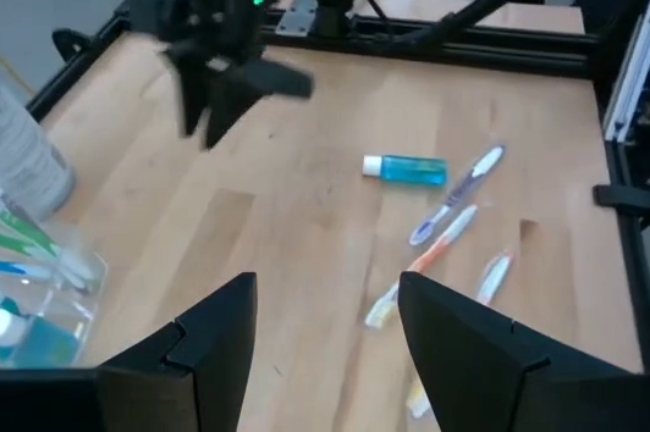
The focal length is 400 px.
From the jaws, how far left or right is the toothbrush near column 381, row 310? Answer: 7.3 centimetres to the right.
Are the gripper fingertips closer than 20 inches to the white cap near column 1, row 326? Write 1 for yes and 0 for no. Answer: 1
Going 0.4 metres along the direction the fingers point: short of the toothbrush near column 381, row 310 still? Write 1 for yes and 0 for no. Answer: 0
